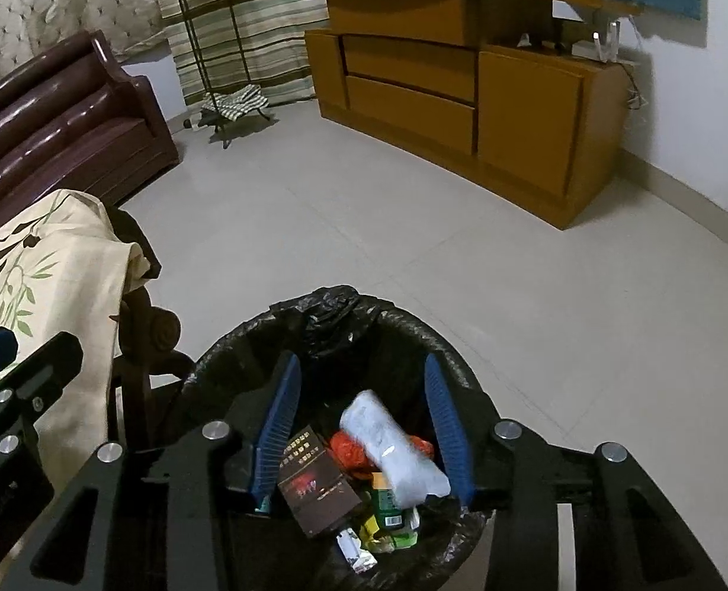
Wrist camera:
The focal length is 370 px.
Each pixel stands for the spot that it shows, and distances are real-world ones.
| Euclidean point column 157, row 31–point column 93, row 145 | 94 centimetres. |
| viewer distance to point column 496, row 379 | 74 centimetres. |
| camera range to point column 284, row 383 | 10 centimetres. |
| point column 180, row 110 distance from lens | 202 centimetres. |
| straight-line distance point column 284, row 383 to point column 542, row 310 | 87 centimetres. |
